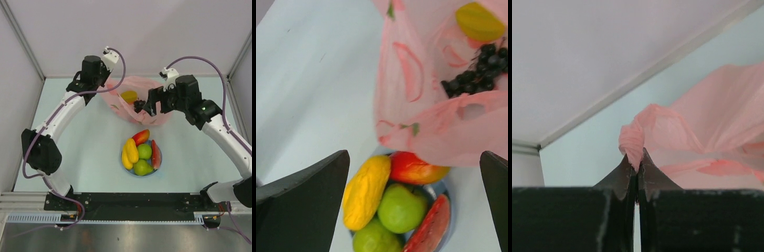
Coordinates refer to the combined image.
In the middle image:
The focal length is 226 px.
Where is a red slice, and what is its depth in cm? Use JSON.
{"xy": [425, 234], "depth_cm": 34.0}
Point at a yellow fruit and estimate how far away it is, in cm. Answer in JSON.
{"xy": [480, 22], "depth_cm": 40.0}
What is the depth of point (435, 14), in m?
0.468
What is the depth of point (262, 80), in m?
0.562
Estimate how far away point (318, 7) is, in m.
0.557
